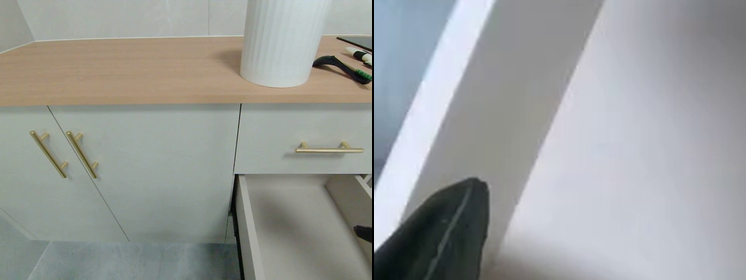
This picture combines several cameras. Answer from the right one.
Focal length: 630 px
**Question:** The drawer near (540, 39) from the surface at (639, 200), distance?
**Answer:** 12.3 cm.

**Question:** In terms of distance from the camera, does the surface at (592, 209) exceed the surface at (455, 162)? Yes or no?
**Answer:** Yes.

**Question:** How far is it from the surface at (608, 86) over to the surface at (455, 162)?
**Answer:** 12.6 cm.

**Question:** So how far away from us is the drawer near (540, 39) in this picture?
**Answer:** 41.5 cm.

